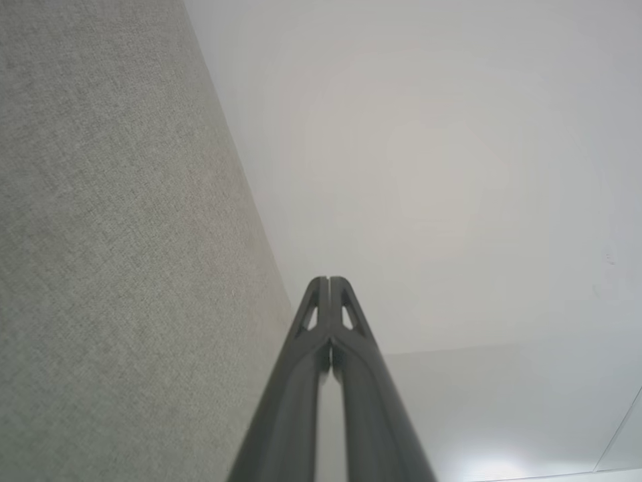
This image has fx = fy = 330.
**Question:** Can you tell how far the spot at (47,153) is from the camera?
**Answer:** 15.5 cm.

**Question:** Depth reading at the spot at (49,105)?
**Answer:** 15.7 cm.

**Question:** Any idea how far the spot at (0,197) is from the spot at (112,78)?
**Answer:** 10.5 cm.

